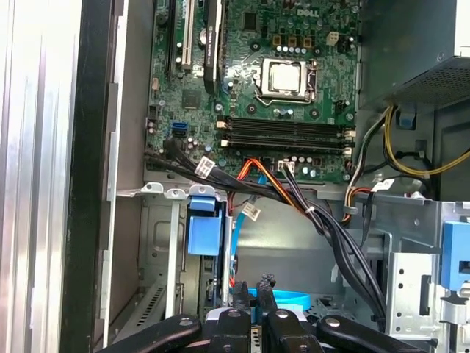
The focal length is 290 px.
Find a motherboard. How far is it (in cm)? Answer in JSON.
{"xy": [253, 80], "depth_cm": 34.4}
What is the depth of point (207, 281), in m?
0.205
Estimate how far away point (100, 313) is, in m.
0.186
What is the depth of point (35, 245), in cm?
34.6
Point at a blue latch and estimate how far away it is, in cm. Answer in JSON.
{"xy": [456, 242], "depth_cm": 19.4}
